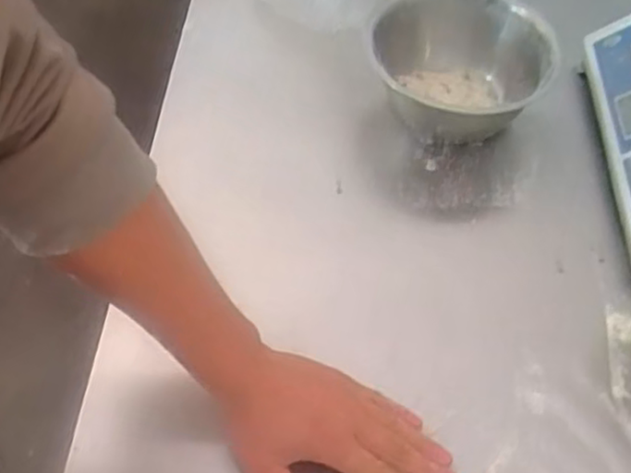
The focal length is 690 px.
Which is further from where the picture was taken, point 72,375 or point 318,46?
point 72,375

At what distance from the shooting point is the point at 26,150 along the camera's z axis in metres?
0.390

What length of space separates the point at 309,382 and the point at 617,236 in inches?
13.56

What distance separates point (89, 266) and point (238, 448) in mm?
179

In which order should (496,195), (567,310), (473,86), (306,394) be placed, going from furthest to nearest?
1. (473,86)
2. (496,195)
3. (567,310)
4. (306,394)

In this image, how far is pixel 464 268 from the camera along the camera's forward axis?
65.6cm

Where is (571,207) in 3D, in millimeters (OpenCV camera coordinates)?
(263, -30, 690)

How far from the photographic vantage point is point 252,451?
1.695 feet

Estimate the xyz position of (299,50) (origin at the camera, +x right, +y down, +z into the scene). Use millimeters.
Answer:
(-18, -235, 871)

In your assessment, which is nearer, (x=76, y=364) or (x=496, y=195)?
(x=496, y=195)

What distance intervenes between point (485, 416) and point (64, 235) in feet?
1.162

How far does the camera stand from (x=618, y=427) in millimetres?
559

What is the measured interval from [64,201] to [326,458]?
262 millimetres

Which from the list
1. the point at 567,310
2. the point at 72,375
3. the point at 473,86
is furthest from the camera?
the point at 72,375

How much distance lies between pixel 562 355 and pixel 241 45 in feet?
1.863

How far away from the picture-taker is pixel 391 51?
79.8 cm

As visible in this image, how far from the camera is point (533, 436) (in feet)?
1.821

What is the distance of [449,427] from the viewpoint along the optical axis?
559 millimetres

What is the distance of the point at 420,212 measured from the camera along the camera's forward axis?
2.303 feet

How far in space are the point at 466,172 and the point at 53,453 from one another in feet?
3.726

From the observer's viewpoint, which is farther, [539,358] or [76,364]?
[76,364]

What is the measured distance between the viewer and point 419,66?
80.9cm

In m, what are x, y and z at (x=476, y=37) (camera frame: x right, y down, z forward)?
(0.185, -0.228, 0.775)
